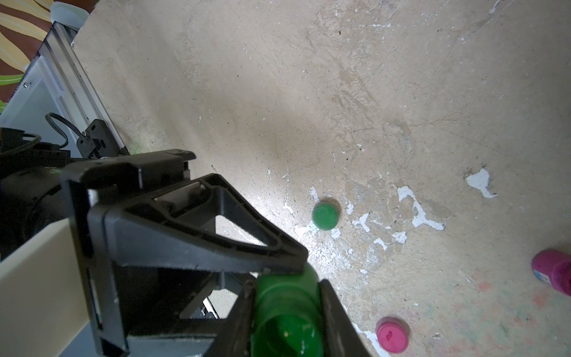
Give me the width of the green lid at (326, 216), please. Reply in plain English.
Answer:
Measured across, the green lid at (326, 216) comes to 3.2 centimeters.
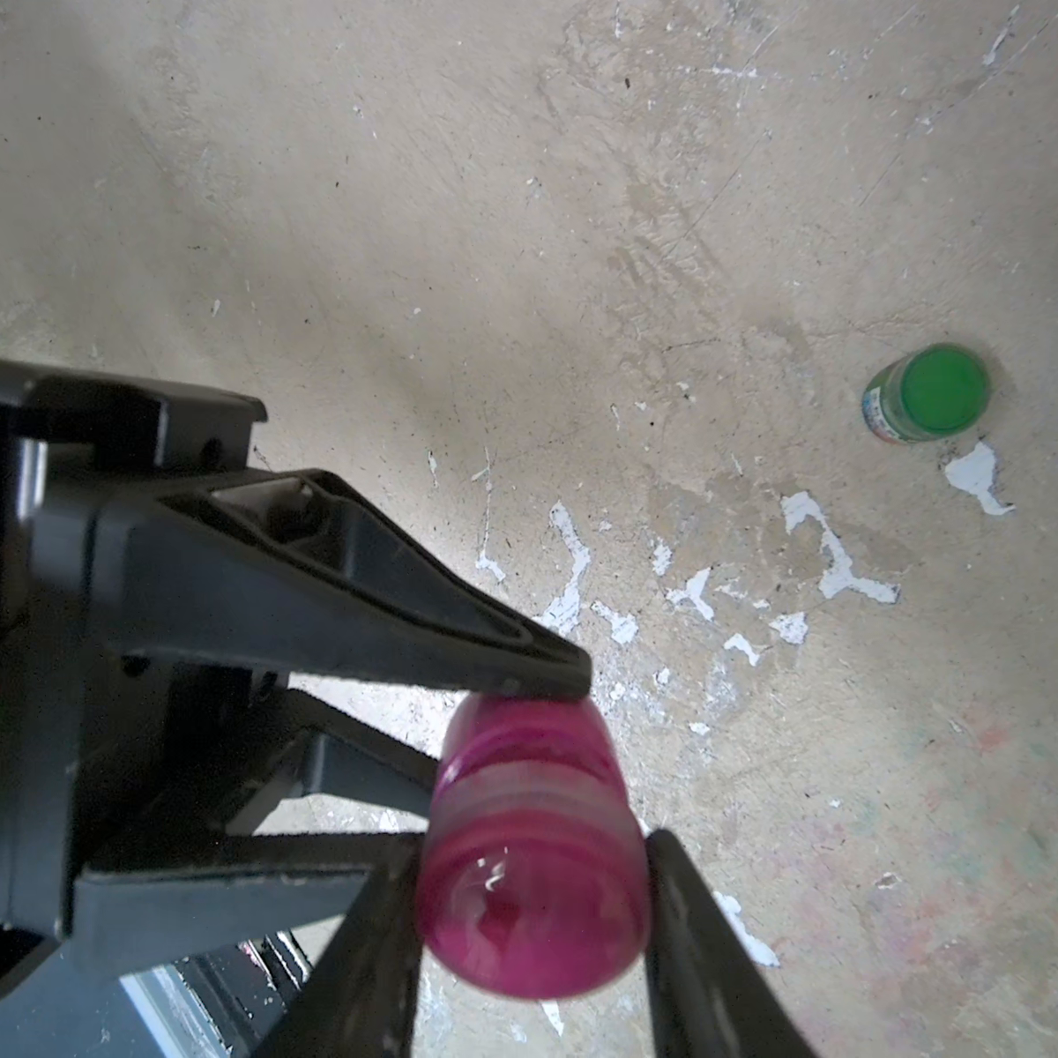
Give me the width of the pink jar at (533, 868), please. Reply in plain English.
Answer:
Measured across, the pink jar at (533, 868) comes to 3.1 centimeters.
